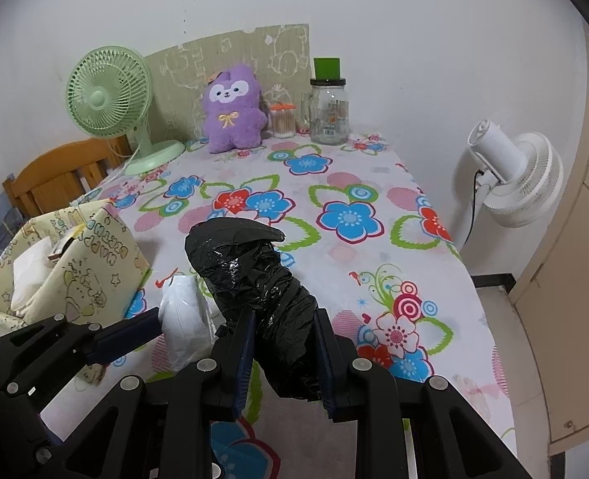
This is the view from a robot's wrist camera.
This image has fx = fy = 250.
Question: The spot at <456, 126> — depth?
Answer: Approx. 56.5 cm

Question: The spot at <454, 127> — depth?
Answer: Approx. 56.8 cm

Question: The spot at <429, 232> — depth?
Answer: Approx. 27.9 cm

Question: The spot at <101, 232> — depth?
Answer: Approx. 18.2 cm

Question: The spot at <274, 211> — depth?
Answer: Approx. 32.6 cm

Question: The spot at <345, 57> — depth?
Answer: Approx. 49.2 cm

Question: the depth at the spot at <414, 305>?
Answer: Approx. 20.4 cm

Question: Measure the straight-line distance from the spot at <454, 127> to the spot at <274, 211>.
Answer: Approx. 61.0 cm

